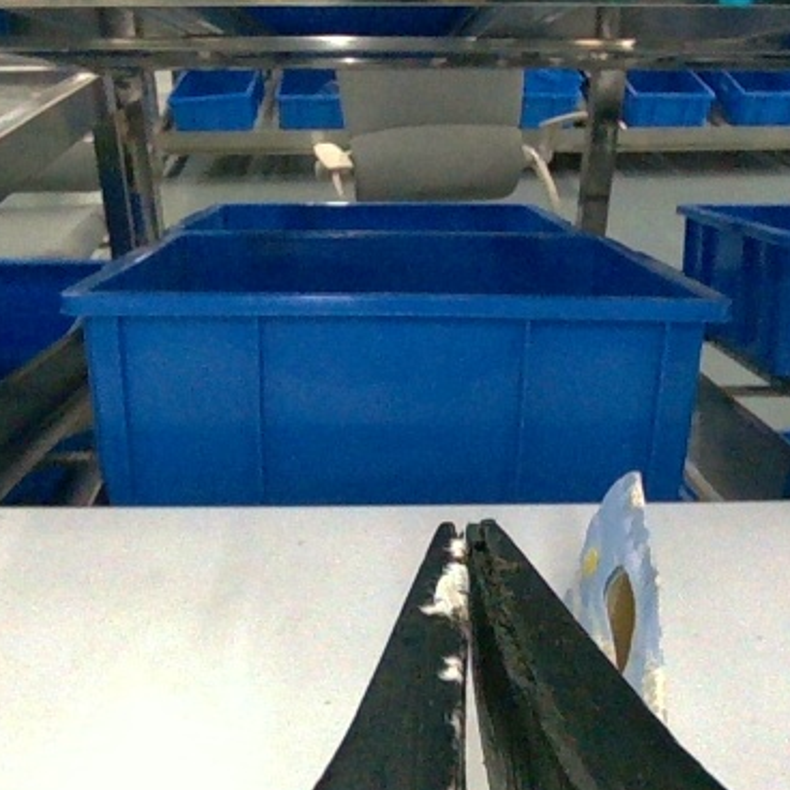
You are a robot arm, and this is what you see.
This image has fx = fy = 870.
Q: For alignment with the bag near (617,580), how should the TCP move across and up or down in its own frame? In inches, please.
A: To center the bag near (617,580) on the tool axis, the gripper moves 3.0 in to the right and 6.5 in down.
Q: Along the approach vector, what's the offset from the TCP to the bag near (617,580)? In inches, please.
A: Projected onto the approach axis, the distance from the fingertips to the bag near (617,580) comes to 6.3 in.
